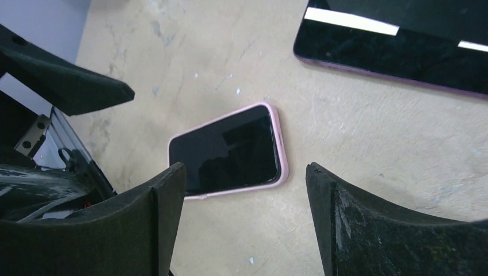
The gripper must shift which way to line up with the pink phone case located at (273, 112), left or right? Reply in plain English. The lateral correction needed for the pink phone case located at (273, 112) is to the right.
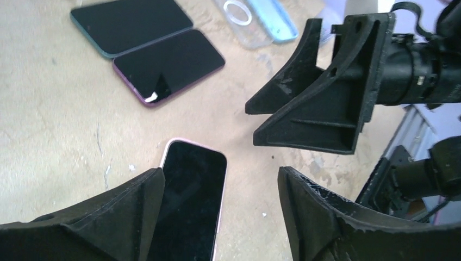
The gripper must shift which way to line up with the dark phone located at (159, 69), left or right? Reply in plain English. The lateral correction needed for the dark phone located at (159, 69) is to the left.
